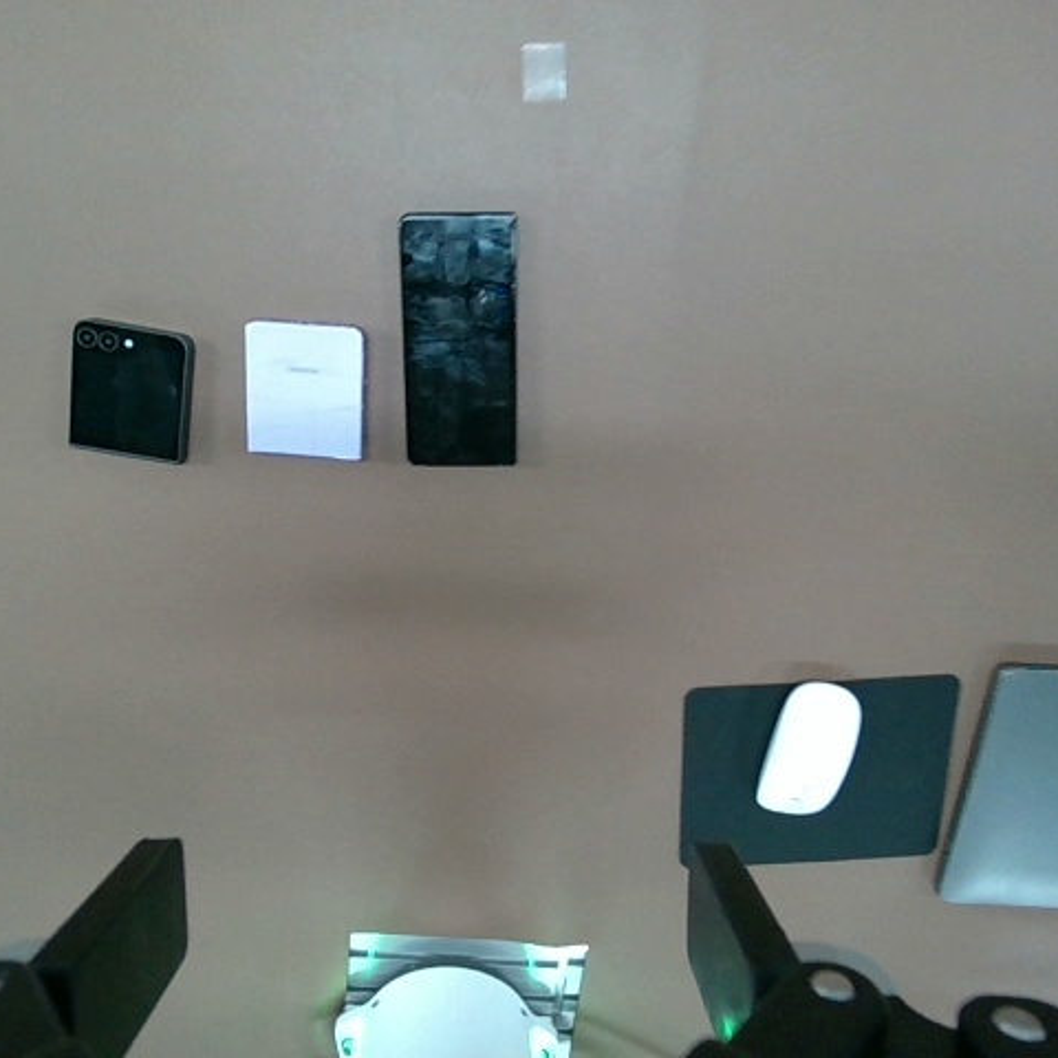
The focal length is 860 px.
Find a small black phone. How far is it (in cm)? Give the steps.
Pixel: (135, 391)
Edge pixels: (126, 456), (135, 326)
Apparent span = sqrt((135 - 126)**2 + (456 - 326)**2) = 130 px
Physical span ~ 8.3 cm
Depth = focal length * physical span / apparent span = 860 * 8.3 / 130 = 54.9 cm
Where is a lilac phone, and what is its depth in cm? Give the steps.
Pixel: (307, 391)
Edge pixels: (305, 322), (305, 457)
Apparent span = 457 - 322 = 135 px
Physical span ~ 8.6 cm
Depth = focal length * physical span / apparent span = 860 * 8.6 / 135 = 54.8 cm
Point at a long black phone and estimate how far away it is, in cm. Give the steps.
Pixel: (459, 342)
Edge pixels: (458, 212), (458, 466)
Apparent span = 466 - 212 = 254 px
Physical span ~ 15.7 cm
Depth = focal length * physical span / apparent span = 860 * 15.7 / 254 = 53.2 cm
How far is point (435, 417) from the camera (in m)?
0.554
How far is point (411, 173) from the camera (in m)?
0.514
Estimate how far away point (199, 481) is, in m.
0.574
